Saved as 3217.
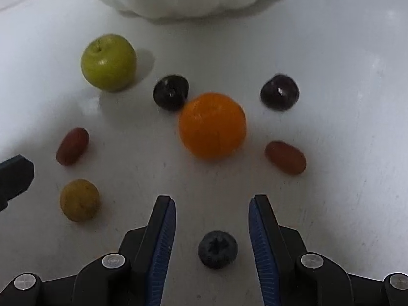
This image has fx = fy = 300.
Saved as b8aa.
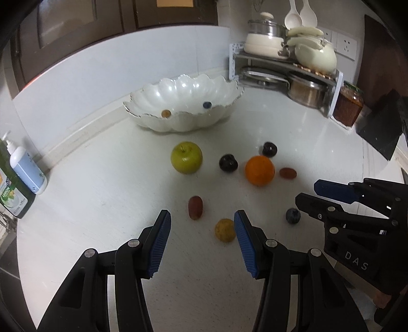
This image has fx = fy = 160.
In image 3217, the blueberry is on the right.
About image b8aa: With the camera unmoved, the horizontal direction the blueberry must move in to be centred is left.
